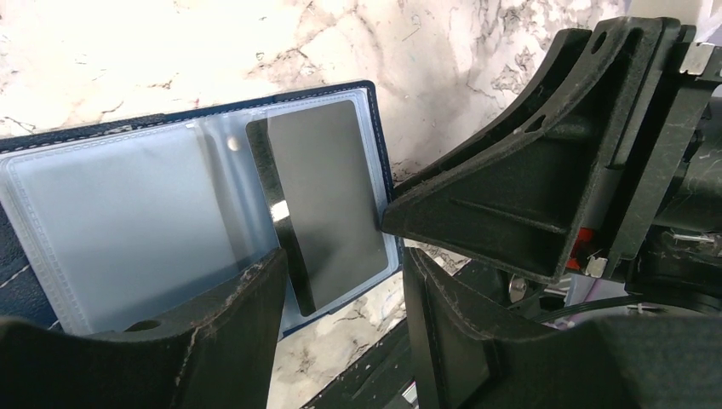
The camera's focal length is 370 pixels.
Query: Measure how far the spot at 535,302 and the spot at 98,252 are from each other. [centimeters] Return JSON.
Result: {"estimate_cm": 34.2}
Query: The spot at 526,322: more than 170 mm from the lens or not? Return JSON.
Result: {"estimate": false}
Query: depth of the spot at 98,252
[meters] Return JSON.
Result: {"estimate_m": 0.114}
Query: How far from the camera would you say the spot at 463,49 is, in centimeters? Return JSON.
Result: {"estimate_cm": 23.9}
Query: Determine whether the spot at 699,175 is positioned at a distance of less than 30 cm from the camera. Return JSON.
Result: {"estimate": true}
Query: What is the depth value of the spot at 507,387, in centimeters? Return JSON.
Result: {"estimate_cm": 5.5}
